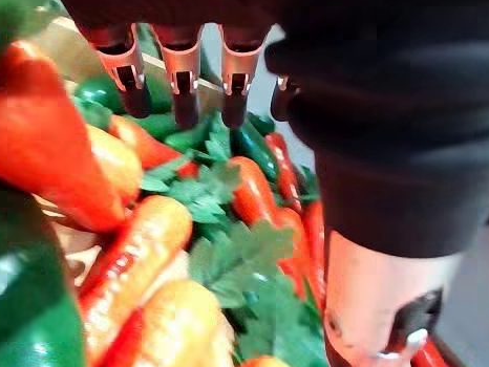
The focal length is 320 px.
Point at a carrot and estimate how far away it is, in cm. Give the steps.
Location: (158, 228)
Edge pixels: (98, 258), (145, 291)
Size in the image = sqrt((145 - 98)**2 + (291 - 258)**2) = 57 px
Real size ~ 3.5 cm
Depth = focal length * real size / size in the image = 320 * 3.5 / 57 = 19.6 cm
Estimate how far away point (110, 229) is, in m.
0.209
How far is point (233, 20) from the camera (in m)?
0.076
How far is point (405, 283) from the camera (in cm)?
7.8
